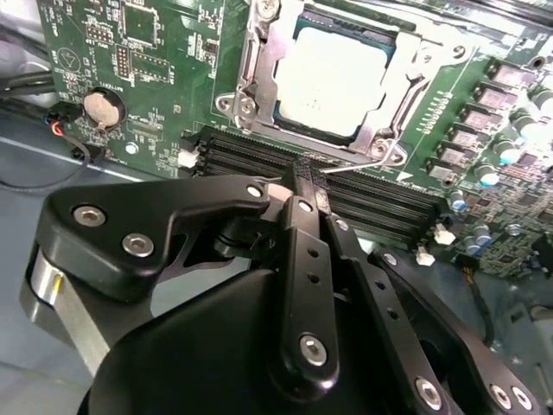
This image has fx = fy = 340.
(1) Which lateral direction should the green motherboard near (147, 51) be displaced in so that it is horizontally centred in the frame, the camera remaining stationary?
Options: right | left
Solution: right
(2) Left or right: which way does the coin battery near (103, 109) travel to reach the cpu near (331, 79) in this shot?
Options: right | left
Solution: right
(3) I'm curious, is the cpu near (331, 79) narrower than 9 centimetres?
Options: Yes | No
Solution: Yes
